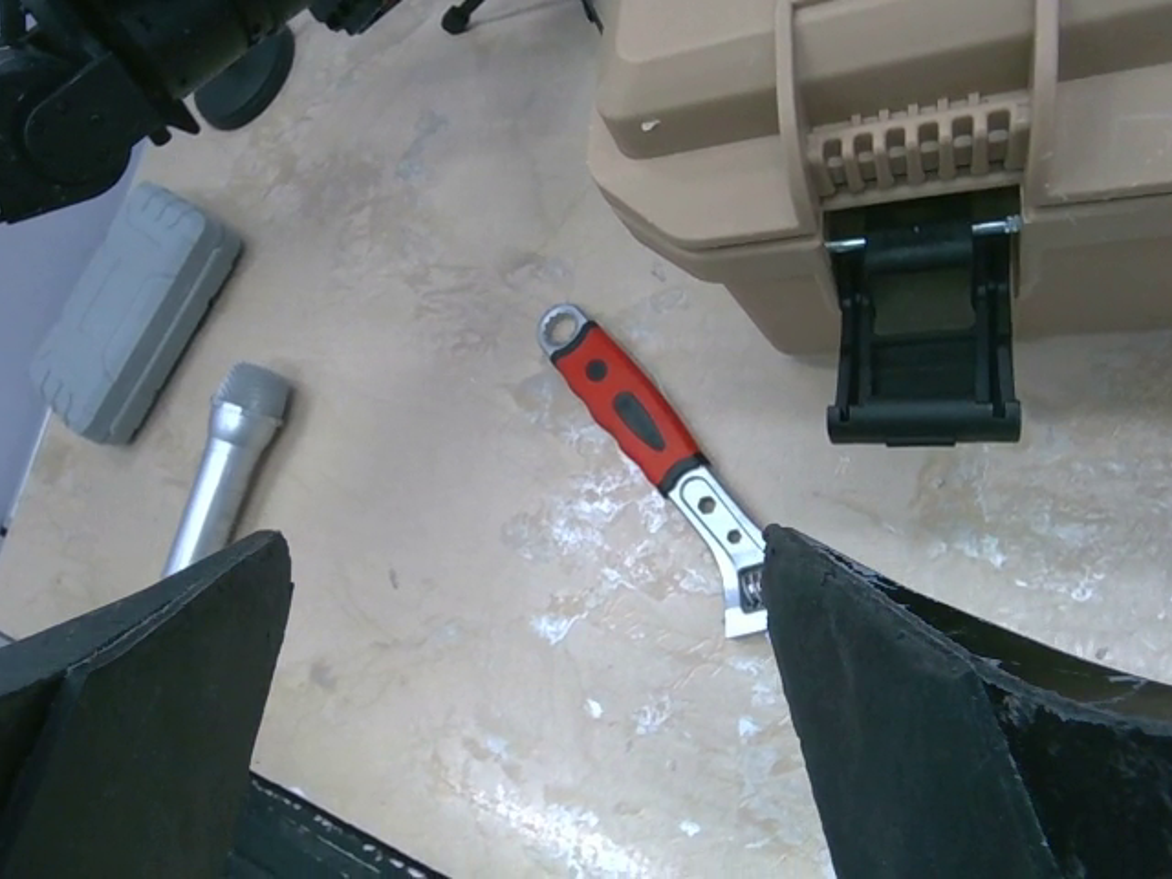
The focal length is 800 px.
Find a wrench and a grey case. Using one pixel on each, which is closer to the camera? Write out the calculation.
Wrench: at (612, 385), depth: about 42.7 cm
Grey case: at (160, 266), depth: about 60.8 cm
Comparison: 42.7 < 60.8
Closer: wrench
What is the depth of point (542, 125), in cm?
51.8
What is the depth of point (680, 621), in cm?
39.3
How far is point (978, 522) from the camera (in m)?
0.341
